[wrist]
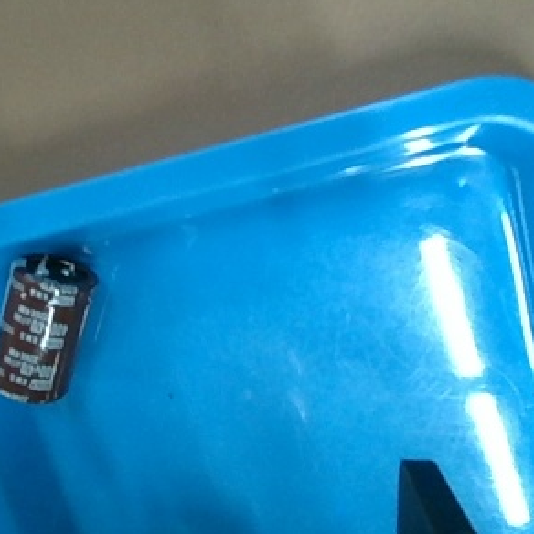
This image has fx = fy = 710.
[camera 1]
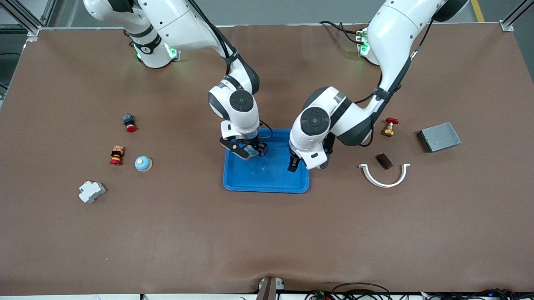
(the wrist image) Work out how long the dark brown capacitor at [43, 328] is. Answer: 5.1 centimetres.
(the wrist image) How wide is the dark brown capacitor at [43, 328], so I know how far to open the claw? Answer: 2.7 centimetres.
